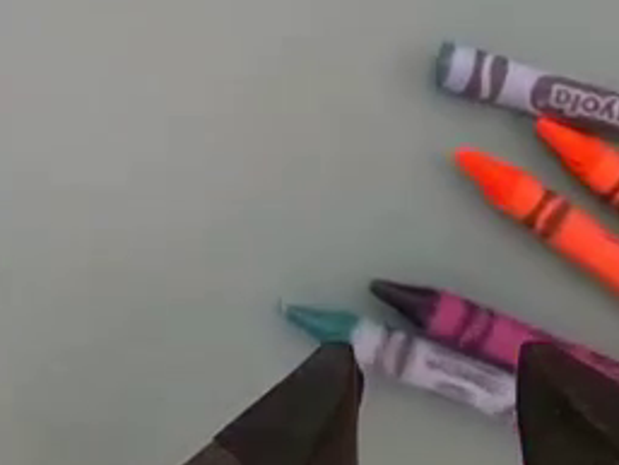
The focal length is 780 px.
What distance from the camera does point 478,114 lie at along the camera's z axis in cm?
13.8

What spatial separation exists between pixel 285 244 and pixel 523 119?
4.8cm

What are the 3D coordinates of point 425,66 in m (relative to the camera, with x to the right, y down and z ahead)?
(0.021, -0.029, 0.138)

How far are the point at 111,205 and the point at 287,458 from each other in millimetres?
72

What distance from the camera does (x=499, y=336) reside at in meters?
0.134

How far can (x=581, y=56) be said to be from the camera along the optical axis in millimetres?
141

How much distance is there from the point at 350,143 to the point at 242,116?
1.9 centimetres

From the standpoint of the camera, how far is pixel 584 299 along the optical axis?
0.140 m

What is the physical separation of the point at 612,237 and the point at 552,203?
13 mm

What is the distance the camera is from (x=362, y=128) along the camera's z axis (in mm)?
136

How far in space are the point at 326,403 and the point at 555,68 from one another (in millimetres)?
85

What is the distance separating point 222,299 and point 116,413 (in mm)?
25

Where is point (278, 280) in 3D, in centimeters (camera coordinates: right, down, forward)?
(-0.5, 0.8, 13.5)

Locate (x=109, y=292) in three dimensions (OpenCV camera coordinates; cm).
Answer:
(-3.3, 1.0, 13.2)

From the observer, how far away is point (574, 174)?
0.139m

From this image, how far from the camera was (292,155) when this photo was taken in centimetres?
13.5

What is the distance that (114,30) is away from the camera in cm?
13.2

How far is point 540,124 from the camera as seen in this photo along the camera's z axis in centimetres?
13.8
